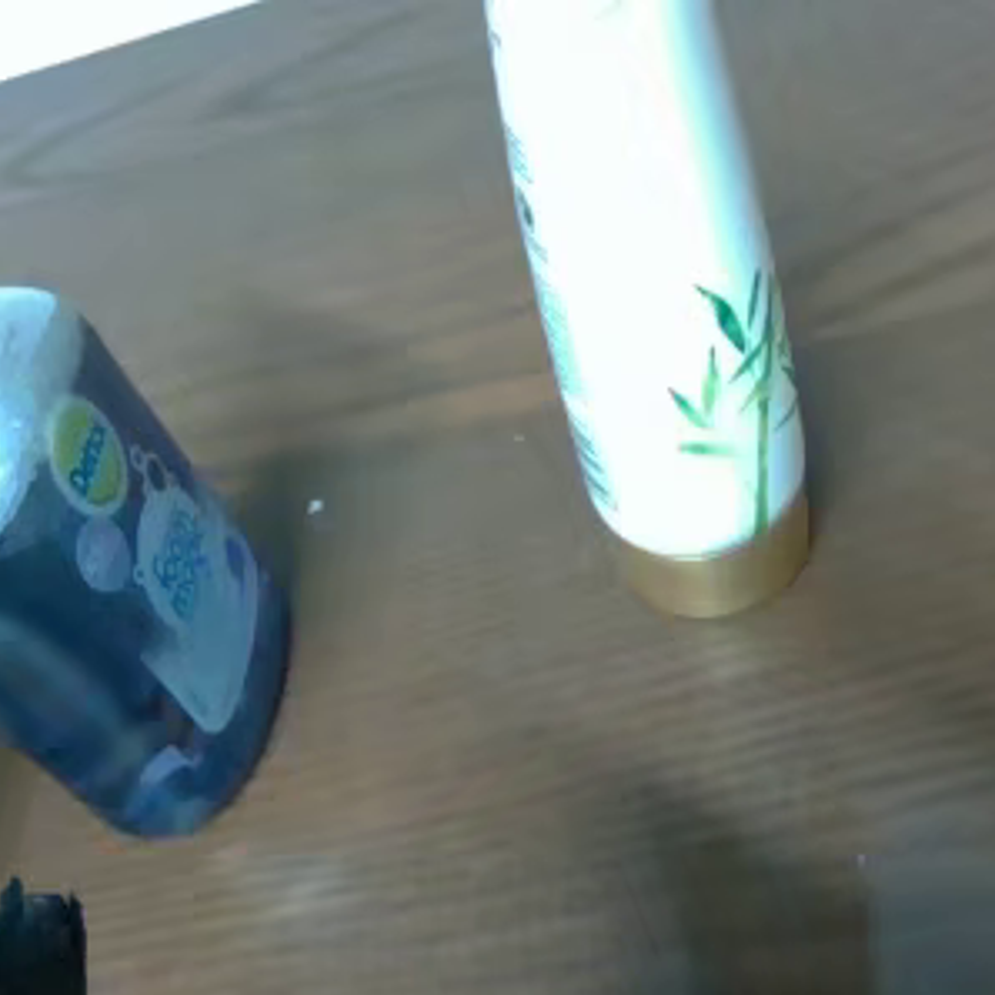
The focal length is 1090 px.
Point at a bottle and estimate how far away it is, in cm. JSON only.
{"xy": [639, 215], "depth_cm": 17.2}
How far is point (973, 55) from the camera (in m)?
0.36
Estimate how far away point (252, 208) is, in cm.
41.1
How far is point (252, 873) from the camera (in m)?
0.24
